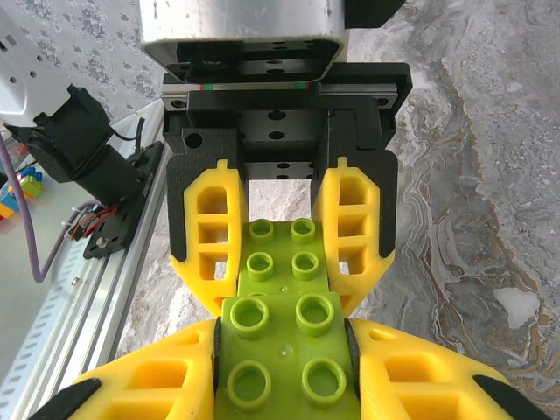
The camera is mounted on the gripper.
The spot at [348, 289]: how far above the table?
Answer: 8.4 cm
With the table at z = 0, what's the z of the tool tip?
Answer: 11.3 cm
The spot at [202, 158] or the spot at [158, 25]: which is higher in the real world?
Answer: the spot at [158, 25]
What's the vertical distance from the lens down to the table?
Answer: 19.5 cm
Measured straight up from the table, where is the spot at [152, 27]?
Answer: 18.6 cm
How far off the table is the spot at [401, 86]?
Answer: 11.7 cm
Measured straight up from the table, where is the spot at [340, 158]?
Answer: 11.7 cm
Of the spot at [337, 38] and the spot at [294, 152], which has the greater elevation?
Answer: the spot at [337, 38]
